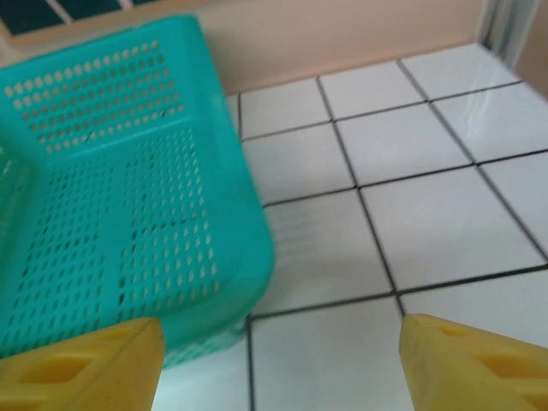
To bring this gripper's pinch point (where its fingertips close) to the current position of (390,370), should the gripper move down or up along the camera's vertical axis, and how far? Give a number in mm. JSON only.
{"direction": "down", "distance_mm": 58}

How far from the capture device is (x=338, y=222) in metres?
0.269

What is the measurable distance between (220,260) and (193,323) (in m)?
0.137

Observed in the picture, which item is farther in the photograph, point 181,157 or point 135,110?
point 135,110

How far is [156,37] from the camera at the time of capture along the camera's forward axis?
1.151ft

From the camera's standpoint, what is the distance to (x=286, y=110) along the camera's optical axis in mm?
387

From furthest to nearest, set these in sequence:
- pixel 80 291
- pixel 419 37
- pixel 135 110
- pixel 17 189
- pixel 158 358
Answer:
pixel 419 37, pixel 135 110, pixel 17 189, pixel 80 291, pixel 158 358

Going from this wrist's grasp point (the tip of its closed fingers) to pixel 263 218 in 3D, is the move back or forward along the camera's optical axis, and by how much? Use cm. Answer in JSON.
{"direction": "forward", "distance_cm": 5.4}

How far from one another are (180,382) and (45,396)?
0.173m

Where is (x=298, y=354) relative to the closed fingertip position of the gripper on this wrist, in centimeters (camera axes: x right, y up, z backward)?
(1.3, -5.5, -11.5)

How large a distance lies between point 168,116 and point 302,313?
290 millimetres

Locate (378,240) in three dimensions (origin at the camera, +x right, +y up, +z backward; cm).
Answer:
(7.8, -2.3, -25.2)

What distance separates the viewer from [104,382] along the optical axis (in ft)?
0.210

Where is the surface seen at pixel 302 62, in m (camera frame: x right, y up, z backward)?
(0.038, 0.192, -0.440)

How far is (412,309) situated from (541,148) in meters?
0.189

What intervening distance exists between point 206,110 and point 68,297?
0.187m

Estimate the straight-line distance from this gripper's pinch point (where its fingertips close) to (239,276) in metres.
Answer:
0.040

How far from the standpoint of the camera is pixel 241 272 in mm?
130

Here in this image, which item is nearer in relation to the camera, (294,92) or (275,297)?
(275,297)

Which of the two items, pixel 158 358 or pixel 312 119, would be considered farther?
pixel 312 119

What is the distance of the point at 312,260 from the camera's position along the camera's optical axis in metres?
0.250

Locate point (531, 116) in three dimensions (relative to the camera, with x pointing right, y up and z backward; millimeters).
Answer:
(236, 85, -307)

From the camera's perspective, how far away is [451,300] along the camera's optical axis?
0.695 feet

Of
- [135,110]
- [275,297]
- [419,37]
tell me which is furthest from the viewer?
[419,37]

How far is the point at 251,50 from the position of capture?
1.394 ft

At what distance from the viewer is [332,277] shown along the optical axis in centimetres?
23.8

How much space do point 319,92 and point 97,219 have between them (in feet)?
0.909
